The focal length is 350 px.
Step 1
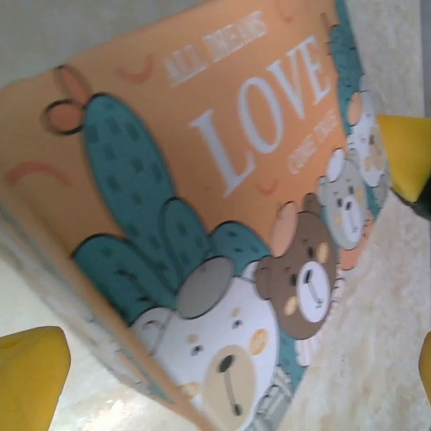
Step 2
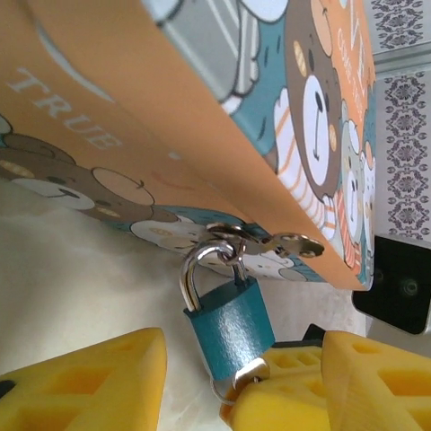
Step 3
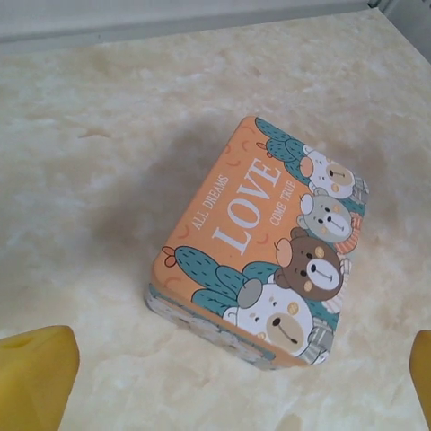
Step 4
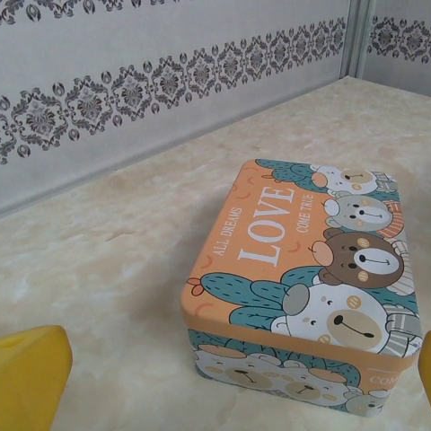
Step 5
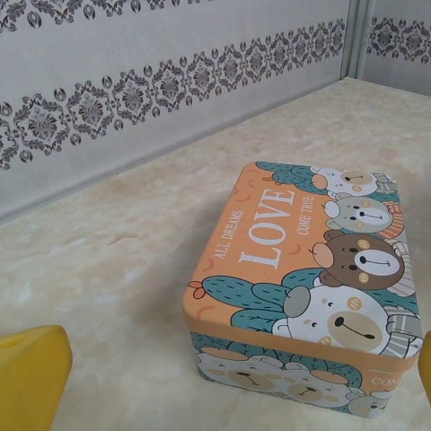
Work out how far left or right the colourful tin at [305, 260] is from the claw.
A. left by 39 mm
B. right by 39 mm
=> B. right by 39 mm
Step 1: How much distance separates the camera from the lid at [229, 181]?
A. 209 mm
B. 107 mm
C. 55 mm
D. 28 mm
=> B. 107 mm
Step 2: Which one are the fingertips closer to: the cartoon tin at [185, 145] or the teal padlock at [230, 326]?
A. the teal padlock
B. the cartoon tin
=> A. the teal padlock
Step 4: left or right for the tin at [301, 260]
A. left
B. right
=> B. right
